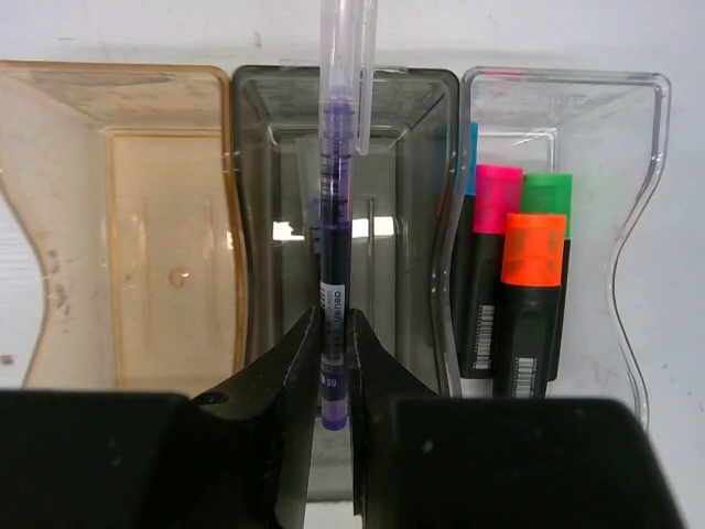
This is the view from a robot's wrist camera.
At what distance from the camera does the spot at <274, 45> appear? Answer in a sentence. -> In camera coordinates, the spot at <274, 45> has a depth of 20.7 centimeters.
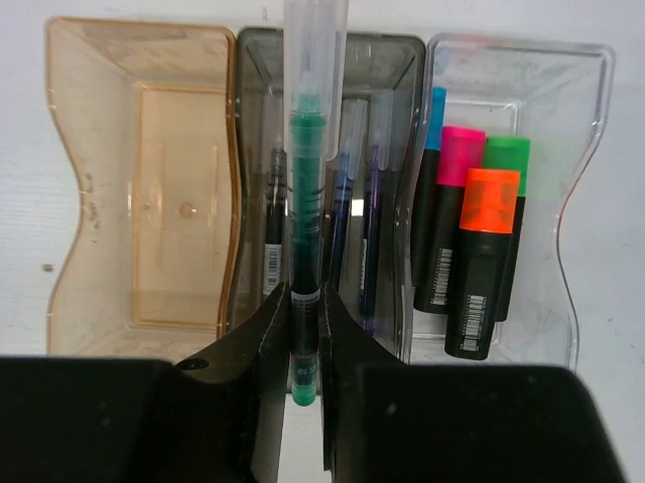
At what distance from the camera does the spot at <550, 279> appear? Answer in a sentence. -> In camera coordinates, the spot at <550, 279> has a depth of 24.0 centimeters.
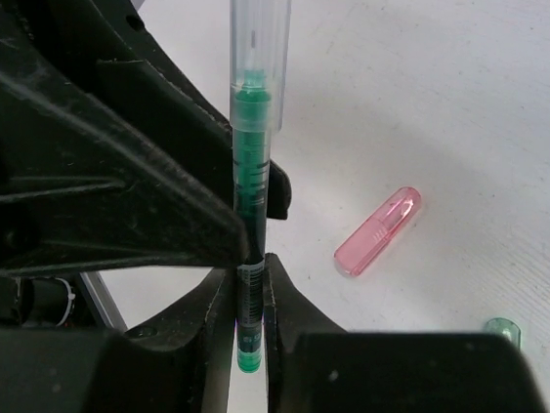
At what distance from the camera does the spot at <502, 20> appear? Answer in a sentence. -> In camera coordinates, the spot at <502, 20> has a depth of 31.1 centimeters.
